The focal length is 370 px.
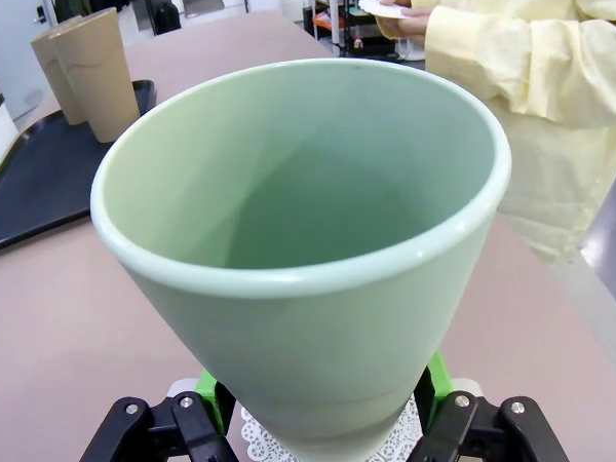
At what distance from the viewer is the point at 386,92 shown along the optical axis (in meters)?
0.096

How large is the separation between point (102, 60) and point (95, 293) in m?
0.264

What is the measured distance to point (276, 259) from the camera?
13.6 centimetres

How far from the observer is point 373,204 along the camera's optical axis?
118 mm

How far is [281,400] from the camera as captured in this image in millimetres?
79

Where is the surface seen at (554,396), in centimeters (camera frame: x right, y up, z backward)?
(14.1, -9.4, -16.4)

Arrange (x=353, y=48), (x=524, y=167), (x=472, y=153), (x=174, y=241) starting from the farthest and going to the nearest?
(x=353, y=48), (x=524, y=167), (x=174, y=241), (x=472, y=153)

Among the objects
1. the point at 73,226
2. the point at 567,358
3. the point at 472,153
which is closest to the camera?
the point at 472,153

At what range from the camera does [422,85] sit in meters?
0.087

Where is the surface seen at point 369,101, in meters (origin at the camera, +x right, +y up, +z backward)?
(0.017, 0.037, -0.100)

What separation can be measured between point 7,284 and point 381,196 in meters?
0.345

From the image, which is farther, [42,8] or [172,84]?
[42,8]

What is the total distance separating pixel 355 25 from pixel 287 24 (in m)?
2.119

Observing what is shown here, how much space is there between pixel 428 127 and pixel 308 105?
0.119ft

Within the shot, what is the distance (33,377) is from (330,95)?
0.266 meters

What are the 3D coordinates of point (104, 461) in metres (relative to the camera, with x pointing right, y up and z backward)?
(-0.052, -0.057, -0.070)

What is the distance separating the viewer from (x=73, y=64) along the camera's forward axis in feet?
1.071

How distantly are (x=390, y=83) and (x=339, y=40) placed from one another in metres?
3.050

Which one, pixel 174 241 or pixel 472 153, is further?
pixel 174 241

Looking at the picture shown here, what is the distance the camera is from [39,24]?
2.750 metres

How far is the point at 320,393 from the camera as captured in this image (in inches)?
2.91

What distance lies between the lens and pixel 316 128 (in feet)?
0.358

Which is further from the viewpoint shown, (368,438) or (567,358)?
(567,358)
